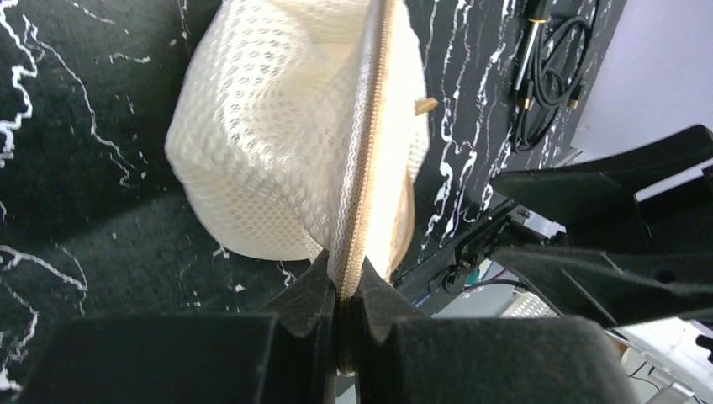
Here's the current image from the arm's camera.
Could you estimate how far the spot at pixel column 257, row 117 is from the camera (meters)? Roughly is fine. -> It's about 0.14 meters away.
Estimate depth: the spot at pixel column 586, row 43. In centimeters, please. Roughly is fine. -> That's 41 centimeters.
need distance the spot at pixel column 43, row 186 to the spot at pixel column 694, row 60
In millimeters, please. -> Somewhere around 723 millimeters.
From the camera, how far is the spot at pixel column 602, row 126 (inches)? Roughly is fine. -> I'd estimate 24 inches.
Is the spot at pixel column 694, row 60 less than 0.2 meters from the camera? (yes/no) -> No
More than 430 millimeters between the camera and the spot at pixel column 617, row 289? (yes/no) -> No
